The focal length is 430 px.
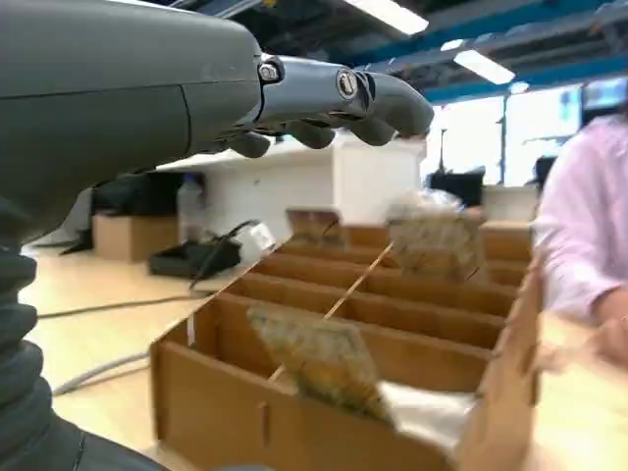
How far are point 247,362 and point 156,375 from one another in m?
0.059

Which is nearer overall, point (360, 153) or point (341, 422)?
point (341, 422)

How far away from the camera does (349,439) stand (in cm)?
17.6

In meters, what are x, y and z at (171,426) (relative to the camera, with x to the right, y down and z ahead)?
(-0.087, 0.116, 0.257)

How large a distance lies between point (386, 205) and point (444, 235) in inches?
16.37

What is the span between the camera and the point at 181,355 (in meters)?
0.243

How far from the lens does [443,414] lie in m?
0.177

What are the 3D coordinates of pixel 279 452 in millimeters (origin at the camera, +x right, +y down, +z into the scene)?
(-17, 104, 202)

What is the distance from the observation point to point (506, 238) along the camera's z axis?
26.3 centimetres

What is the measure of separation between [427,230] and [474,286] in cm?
4.1

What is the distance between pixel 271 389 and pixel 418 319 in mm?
95

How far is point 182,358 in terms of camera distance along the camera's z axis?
0.242 m

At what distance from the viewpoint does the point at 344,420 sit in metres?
0.176

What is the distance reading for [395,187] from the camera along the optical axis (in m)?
0.660

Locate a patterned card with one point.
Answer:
[323, 360]

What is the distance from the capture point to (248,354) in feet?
0.941
